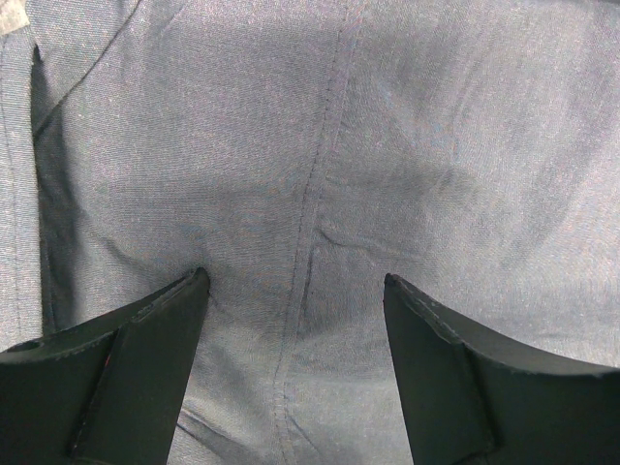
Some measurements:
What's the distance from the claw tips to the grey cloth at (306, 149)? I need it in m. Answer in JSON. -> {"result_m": 0.050}
